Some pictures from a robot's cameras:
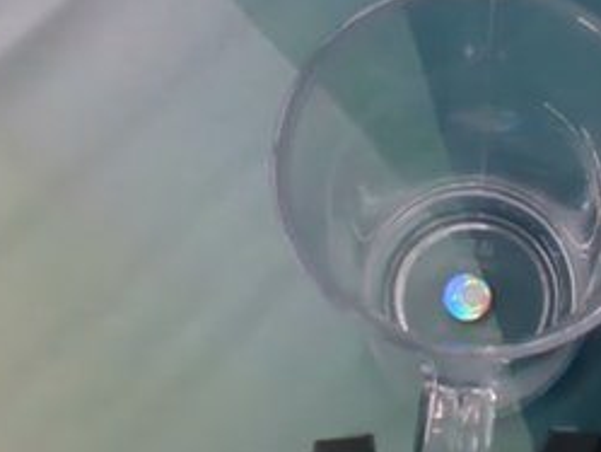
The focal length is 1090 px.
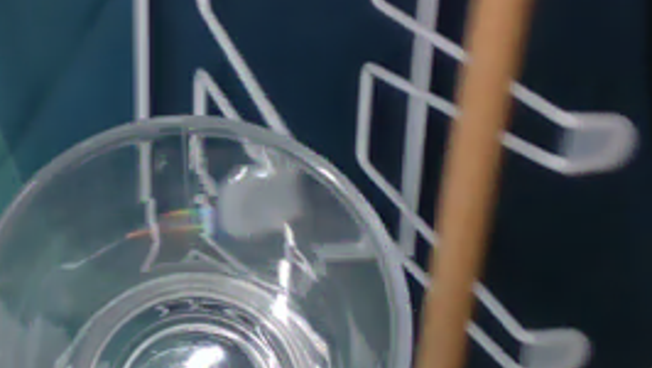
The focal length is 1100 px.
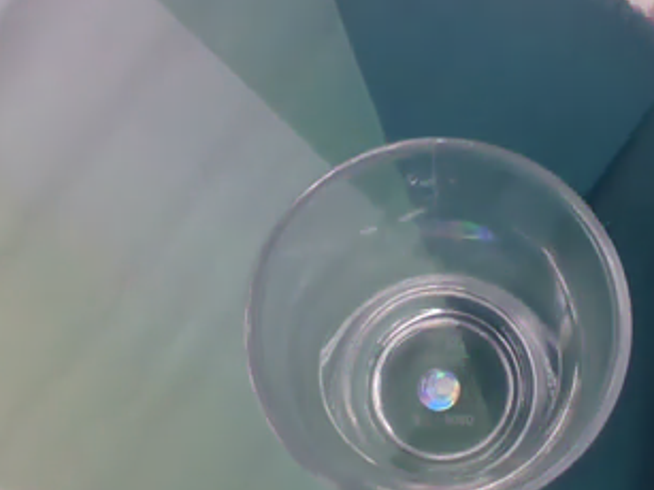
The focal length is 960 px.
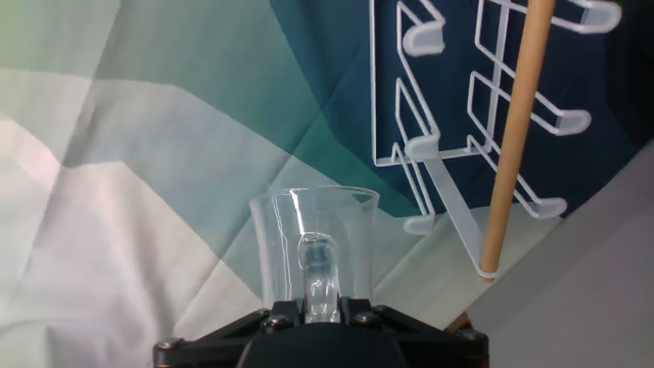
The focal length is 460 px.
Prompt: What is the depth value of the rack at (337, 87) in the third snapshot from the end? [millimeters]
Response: about 501 millimetres

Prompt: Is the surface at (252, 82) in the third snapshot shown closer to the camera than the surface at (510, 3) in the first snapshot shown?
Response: no

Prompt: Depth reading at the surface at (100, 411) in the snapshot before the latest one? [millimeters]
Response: about 373 millimetres

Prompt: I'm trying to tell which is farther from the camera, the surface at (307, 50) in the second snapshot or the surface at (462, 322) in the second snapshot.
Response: the surface at (307, 50) in the second snapshot

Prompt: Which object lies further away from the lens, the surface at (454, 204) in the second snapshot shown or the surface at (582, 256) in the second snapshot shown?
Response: the surface at (582, 256) in the second snapshot shown

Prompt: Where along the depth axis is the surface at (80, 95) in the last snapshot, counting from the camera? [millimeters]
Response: about 448 millimetres

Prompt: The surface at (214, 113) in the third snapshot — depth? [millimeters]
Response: about 368 millimetres

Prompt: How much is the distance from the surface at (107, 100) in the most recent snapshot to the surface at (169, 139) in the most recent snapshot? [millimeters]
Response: about 68 millimetres

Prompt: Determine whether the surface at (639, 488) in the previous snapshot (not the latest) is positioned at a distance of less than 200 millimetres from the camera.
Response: no

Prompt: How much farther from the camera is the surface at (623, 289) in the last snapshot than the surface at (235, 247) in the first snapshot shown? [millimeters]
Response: 310 millimetres

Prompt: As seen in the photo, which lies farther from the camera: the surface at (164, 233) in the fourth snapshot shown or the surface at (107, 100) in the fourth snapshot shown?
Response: the surface at (164, 233) in the fourth snapshot shown

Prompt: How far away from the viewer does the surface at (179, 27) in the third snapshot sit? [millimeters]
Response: about 368 millimetres

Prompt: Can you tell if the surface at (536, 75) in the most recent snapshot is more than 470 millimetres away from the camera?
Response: no

